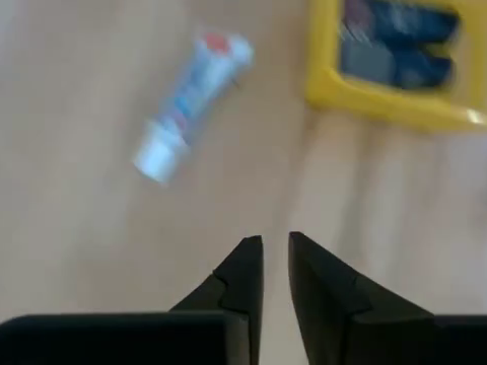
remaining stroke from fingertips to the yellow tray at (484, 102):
15 centimeters
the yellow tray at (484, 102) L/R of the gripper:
Right
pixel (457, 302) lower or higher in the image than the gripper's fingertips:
Lower
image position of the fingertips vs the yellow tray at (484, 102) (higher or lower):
Lower
